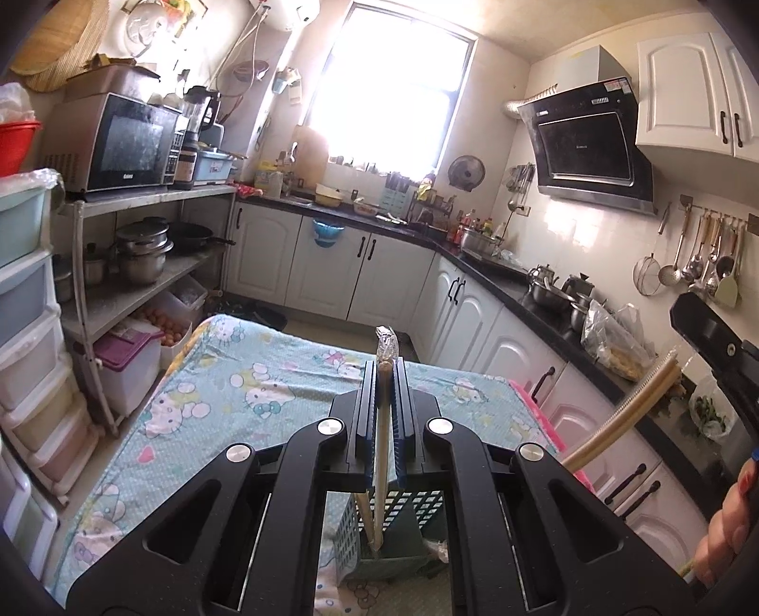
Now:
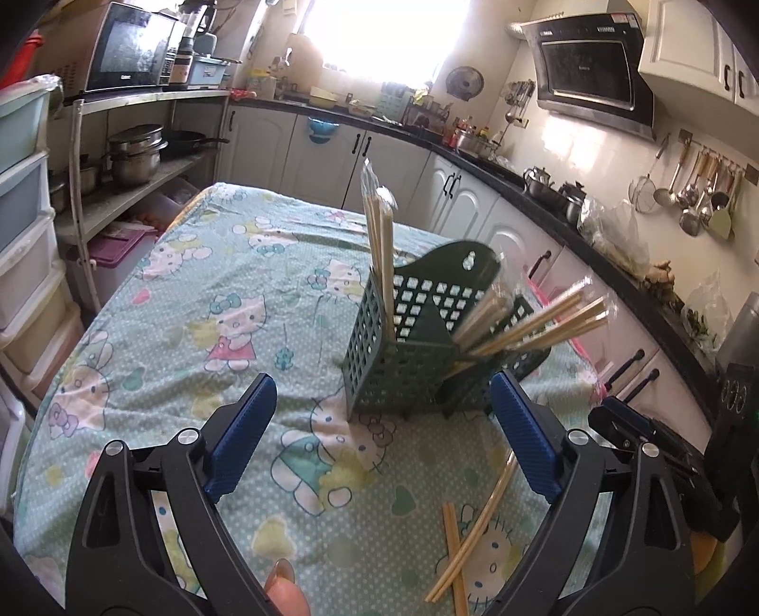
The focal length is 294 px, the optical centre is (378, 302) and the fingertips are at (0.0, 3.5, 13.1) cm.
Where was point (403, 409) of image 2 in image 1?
[388, 578]
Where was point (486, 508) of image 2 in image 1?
out of view
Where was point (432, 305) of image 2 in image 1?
[410, 508]
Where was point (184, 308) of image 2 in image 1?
[187, 475]
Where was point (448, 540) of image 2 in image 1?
out of view
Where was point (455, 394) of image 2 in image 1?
[439, 565]
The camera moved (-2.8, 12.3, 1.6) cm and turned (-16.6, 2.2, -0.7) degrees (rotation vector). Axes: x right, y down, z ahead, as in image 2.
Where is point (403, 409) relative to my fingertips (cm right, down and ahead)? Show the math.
Match in image 1: (388, 578)
Lens distortion: too large to triangulate
Estimated depth ≈ 27.2 cm
Right of the camera ≈ 2.4 cm
Down from the camera ≈ 10.4 cm
Offset = (right, down, depth) - fingertips = (2.4, 10.4, 27.2) - (0.0, 3.5, 13.1) = (2.4, 6.9, 14.1) cm
Between the fingers? no
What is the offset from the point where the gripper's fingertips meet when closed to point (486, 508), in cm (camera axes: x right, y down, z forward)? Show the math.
Match in image 1: out of view, so can't triangulate
Estimated depth ≈ 20.5 cm
Right of the camera ≈ 9.8 cm
Down from the camera ≈ 18.7 cm
Offset = (right, down, depth) - fingertips = (9.8, 18.7, 20.5) - (0.0, 3.5, 13.1) = (9.8, 15.2, 7.4) cm
Between the fingers? no
